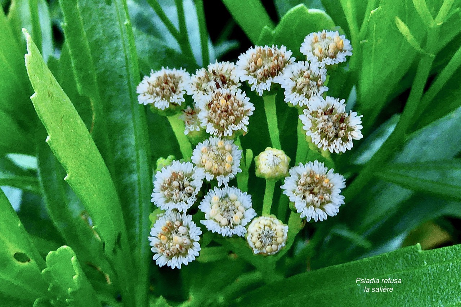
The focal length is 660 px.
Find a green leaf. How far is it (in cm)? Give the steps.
Location: (80, 162)
Opposite edges: (24, 30), (131, 299)
Size in the image = √((131 − 24)² + (299 − 30)²) = 289 px
Real size ≈ 3.8 cm
Distance = focal length × real size / size in the image = 660 × 3.8 / 289 = 8.7 cm
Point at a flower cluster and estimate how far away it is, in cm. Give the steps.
Location: (223, 152)
Opposite edges: (155, 258), (341, 35)
Size in the image = √((341 − 155)² + (258 − 35)²) = 290 px
Real size ≈ 4.0 cm
Distance = focal length × real size / size in the image = 660 × 4.0 / 290 = 9.1 cm
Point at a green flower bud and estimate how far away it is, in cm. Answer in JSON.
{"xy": [272, 164], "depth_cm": 9.1}
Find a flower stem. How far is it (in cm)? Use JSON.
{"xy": [301, 143], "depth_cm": 9.6}
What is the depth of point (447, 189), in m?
0.10
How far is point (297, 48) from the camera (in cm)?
10.2
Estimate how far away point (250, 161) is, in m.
0.10
